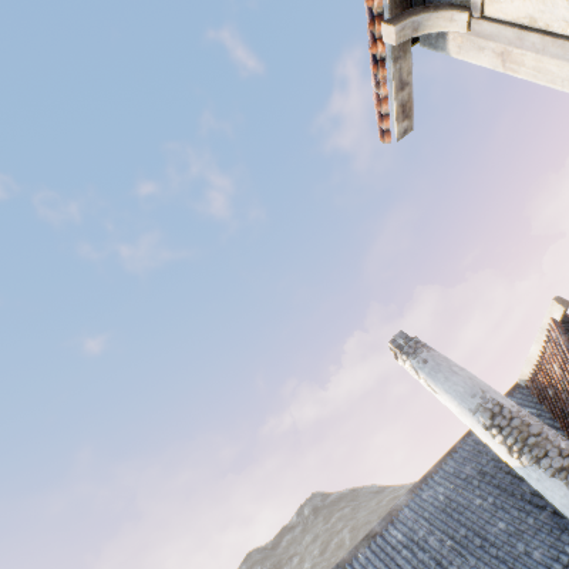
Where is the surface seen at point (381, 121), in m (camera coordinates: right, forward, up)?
(0.99, 4.58, 1.60)

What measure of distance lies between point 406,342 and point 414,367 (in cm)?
60

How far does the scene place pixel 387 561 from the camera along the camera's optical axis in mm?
9394

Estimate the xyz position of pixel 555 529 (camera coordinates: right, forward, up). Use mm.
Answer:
(4998, 7762, -4532)

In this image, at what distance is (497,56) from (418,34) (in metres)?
0.66

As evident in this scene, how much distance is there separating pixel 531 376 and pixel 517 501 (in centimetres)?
352

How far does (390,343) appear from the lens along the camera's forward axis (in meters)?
10.2

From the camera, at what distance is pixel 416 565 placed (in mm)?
8895

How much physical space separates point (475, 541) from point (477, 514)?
2.10 ft

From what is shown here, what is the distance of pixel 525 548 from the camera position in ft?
25.7

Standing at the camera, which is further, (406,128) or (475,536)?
(475,536)

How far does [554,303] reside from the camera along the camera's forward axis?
933cm

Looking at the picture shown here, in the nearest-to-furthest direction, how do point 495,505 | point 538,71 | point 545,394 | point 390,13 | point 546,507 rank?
point 538,71, point 390,13, point 546,507, point 495,505, point 545,394

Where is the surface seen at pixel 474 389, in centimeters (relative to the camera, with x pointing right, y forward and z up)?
(384, 877, -213)

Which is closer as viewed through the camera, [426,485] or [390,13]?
[390,13]

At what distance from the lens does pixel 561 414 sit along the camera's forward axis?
976cm

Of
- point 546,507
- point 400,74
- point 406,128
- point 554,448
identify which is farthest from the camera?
point 546,507

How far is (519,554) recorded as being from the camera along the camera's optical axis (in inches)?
306

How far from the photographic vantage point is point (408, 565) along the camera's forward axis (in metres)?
8.94

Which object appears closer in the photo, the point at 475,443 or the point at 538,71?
the point at 538,71

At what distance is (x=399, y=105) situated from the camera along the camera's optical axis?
14.6 ft

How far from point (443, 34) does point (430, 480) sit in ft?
32.4

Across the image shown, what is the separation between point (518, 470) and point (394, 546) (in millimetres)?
3437
